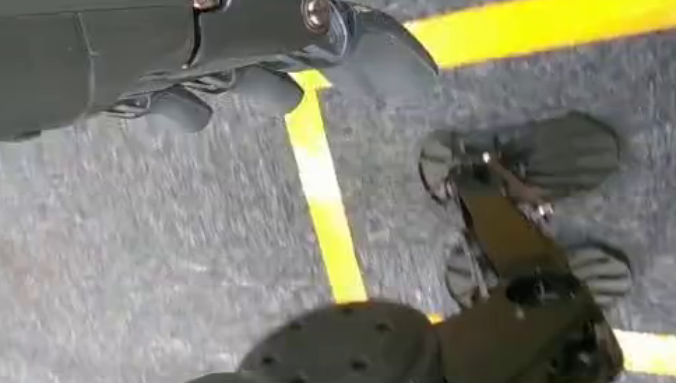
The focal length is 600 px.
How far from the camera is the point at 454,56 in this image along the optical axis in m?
0.763

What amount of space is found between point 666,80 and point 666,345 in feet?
1.147

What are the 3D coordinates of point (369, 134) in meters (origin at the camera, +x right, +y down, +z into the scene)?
(0.042, -0.077, 0.860)

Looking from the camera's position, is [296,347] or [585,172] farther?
[585,172]

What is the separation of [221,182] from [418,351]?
75.7 cm

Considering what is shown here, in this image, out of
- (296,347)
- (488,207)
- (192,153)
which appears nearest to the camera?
(296,347)

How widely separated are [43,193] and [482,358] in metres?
1.171

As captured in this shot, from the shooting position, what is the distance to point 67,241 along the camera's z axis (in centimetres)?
131.2

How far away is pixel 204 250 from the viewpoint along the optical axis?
111.8 centimetres

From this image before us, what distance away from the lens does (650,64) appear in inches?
26.83

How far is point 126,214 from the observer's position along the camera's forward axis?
117.9 cm

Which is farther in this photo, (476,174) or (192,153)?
(192,153)

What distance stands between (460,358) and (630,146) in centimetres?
46.4

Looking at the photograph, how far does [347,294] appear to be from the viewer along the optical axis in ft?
3.305

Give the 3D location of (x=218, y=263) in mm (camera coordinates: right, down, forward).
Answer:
(-226, 136, 1115)

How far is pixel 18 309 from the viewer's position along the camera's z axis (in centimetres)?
155.0

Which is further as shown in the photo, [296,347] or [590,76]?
[590,76]

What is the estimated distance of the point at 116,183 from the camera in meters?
1.150

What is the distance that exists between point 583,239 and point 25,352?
1543 millimetres

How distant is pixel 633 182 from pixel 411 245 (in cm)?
30.6

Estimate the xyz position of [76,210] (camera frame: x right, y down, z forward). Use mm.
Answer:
(-561, 40, 1247)

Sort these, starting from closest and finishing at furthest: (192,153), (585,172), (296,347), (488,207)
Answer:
(296,347)
(488,207)
(585,172)
(192,153)

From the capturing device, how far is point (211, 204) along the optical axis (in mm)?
1058
